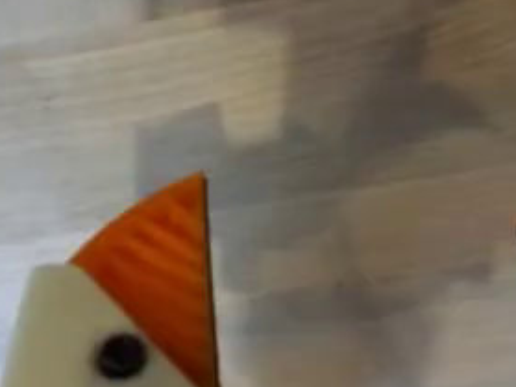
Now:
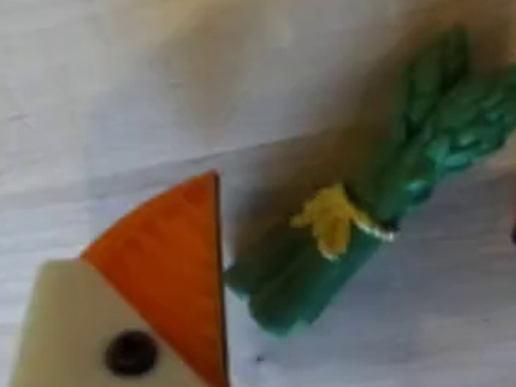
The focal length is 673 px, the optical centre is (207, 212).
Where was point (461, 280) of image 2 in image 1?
out of view
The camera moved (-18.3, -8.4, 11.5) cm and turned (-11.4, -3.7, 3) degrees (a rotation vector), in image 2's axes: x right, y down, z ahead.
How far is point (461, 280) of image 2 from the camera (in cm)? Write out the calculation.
Same point in image 1: out of view, so can't triangulate
Depth by eye ≈ 20.8 cm
